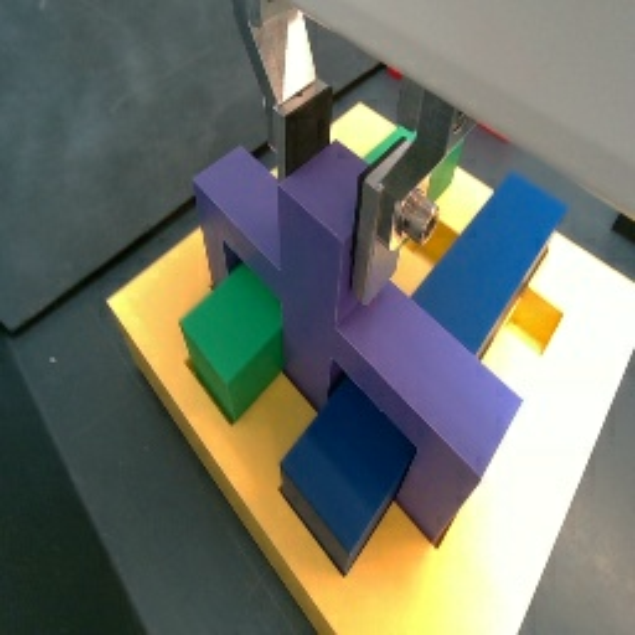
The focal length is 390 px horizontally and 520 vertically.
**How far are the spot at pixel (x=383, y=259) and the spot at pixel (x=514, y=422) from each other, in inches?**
4.4 inches.

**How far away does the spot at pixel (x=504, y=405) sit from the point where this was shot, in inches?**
5.3 inches.

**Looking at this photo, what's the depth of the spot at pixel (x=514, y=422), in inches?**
7.5 inches.

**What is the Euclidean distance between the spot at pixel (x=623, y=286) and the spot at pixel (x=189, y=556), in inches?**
11.0 inches.

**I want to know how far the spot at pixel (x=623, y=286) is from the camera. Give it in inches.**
9.2 inches.

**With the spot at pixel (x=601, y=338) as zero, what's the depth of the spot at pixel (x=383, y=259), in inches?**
-3.4 inches.

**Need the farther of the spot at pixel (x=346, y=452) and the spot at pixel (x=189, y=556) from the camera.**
The spot at pixel (x=189, y=556).

